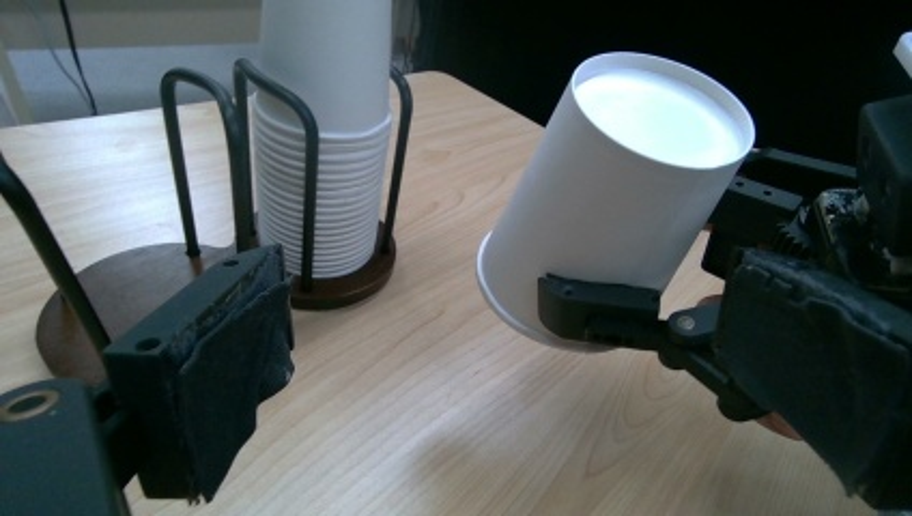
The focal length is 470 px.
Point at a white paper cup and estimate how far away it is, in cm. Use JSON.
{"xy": [648, 140], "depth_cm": 12.9}
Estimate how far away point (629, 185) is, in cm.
12.7
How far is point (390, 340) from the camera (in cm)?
28.2
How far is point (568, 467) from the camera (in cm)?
24.3
